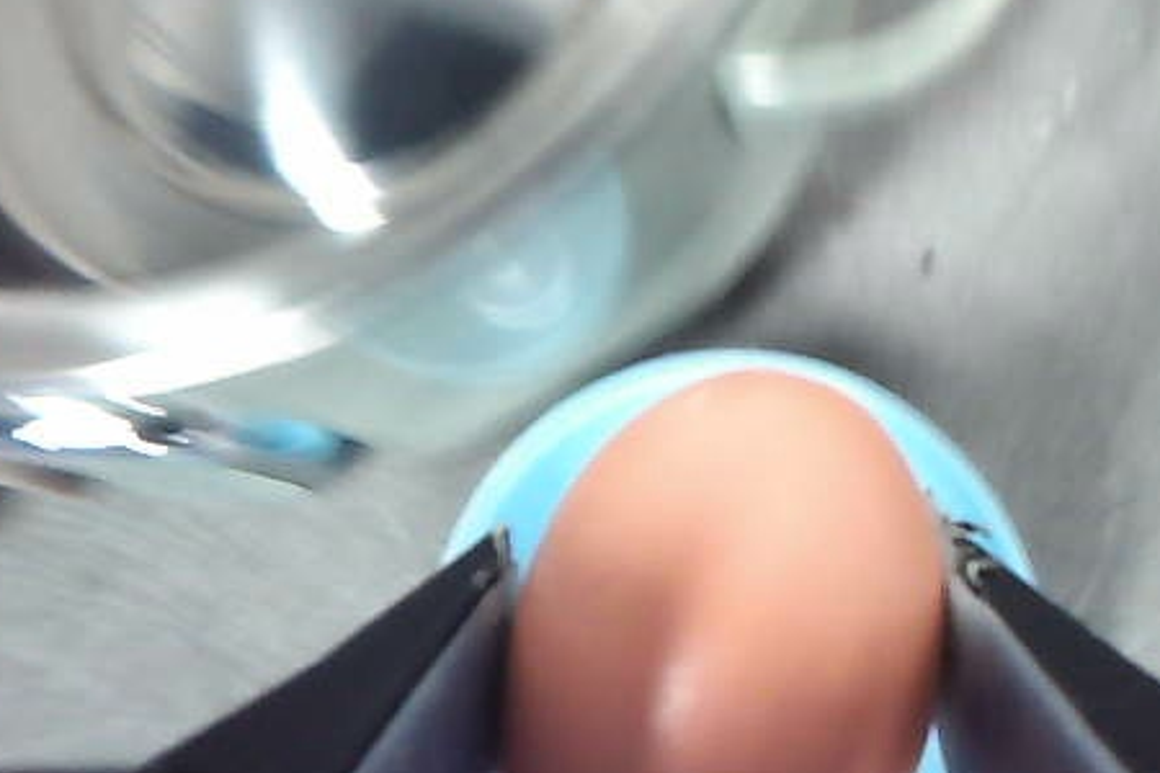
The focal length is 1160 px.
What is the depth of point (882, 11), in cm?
30.8
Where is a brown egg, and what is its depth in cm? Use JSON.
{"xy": [730, 619], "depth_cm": 11.4}
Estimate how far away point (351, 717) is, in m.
0.102
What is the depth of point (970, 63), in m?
0.304
